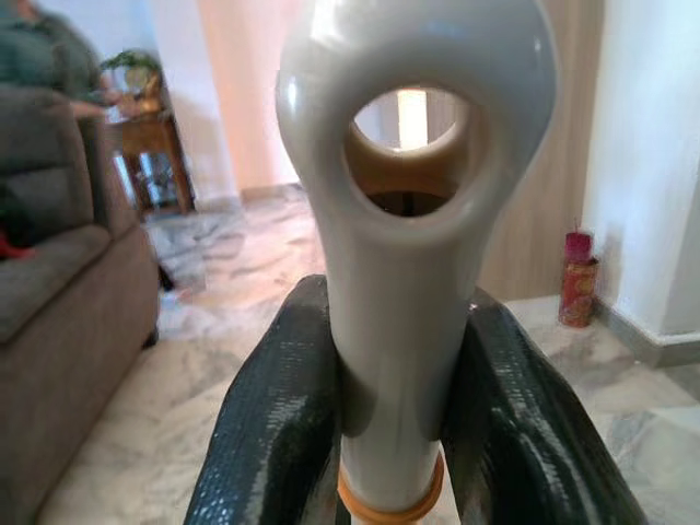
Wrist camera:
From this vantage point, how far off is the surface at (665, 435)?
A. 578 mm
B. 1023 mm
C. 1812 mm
B. 1023 mm
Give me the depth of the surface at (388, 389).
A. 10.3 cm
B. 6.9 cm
B. 6.9 cm
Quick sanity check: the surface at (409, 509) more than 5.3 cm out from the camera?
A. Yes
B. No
A. Yes
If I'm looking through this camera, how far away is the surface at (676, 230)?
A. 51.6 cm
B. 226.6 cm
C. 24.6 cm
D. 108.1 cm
D. 108.1 cm
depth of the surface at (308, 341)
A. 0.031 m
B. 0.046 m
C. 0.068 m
C. 0.068 m
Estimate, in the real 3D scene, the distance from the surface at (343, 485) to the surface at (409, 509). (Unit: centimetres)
1.8 cm
